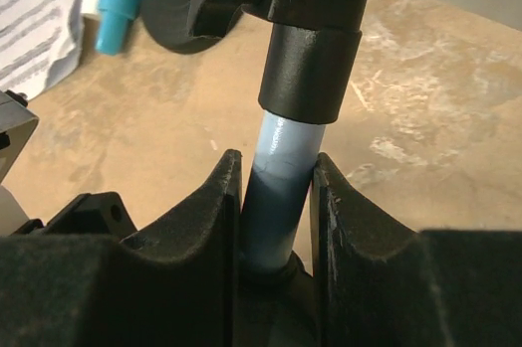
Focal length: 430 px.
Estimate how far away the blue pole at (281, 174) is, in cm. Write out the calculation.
Actual span ≈ 4.8 cm
Opposite edges: (258, 273), (294, 121)
Apparent span = √((294 − 258)² + (273 − 121)²) = 156 px
Distance = focal length × actual span ÷ apparent span = 430 × 4.8 ÷ 156 = 13.2 cm
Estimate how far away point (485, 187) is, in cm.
22.3
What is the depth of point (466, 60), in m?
0.24
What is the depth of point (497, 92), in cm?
22.8
